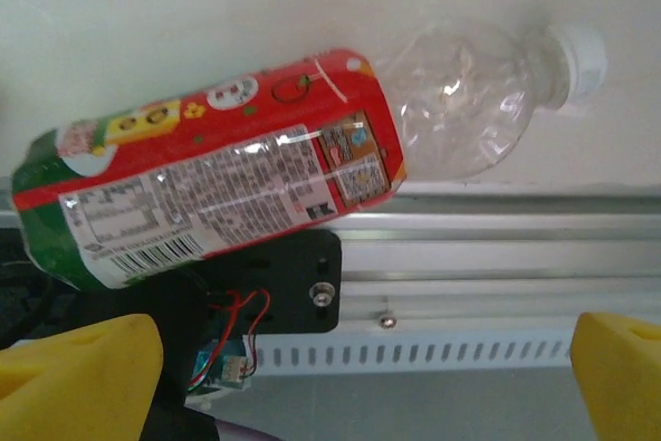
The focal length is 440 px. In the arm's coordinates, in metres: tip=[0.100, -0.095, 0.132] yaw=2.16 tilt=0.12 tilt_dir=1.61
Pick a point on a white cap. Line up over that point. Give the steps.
White cap: pixel (581, 57)
Spot straight below the gripper: (346, 198)
Error right in the image ≈ 0.089 m
Error up in the image ≈ 0.033 m
Image right, in the arm's axes = (cos(yaw), sin(yaw)) = (cos(2.16), sin(2.16)) = (-0.556, 0.831)
Image up, in the arm's axes = (-sin(yaw), cos(yaw)) = (-0.831, -0.556)
Move = error right × image right + error up × image up = 0.089 × (-0.556, 0.831) + 0.033 × (-0.831, -0.556) = (-0.077, 0.056) m
Target = tip + move = (0.100, -0.095) + (-0.077, 0.056) = (0.023, -0.039) m
Distance to move = √((-0.077)² + 0.056²) = 0.095 m
Lined up before moving (within 0.02 m)? 0.095 ≥ 0.02, so no
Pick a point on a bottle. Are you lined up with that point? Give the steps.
Bottle: pixel (223, 184)
Spot straight below the gripper: (346, 198)
Error right in the image ≈ -0.037 m
Error up in the image ≈ 0.009 m
Image right, in the arm's axes = (cos(yaw), sin(yaw)) = (cos(2.16), sin(2.16)) = (-0.556, 0.831)
Image up, in the arm's axes = (-sin(yaw), cos(yaw)) = (-0.831, -0.556)
Move = error right × image right + error up × image up = -0.037 × (-0.556, 0.831) + 0.009 × (-0.831, -0.556) = (0.013, -0.036) m
Target = tip + move = (0.100, -0.095) + (0.013, -0.036) = (0.113, -0.131) m
Distance to move = √(0.013² + (-0.036)²) = 0.038 m
Lined up (within 0.02 m)? 0.038 ≥ 0.02, so no
